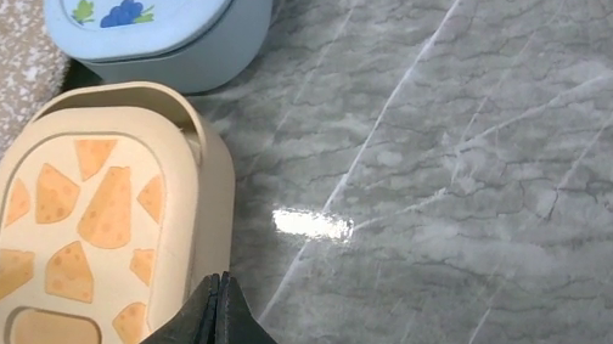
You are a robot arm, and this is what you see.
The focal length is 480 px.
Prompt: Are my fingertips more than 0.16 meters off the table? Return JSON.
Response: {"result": false}

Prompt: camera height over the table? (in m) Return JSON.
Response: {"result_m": 0.207}

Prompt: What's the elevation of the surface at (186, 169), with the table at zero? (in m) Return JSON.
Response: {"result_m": 0.056}

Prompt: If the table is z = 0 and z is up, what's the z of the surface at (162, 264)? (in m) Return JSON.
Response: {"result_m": 0.056}

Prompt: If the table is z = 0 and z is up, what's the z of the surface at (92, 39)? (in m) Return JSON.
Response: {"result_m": 0.051}

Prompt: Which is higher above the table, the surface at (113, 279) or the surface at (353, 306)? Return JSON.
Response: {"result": "surface at (113, 279)"}

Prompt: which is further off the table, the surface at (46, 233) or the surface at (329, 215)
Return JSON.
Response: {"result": "surface at (46, 233)"}

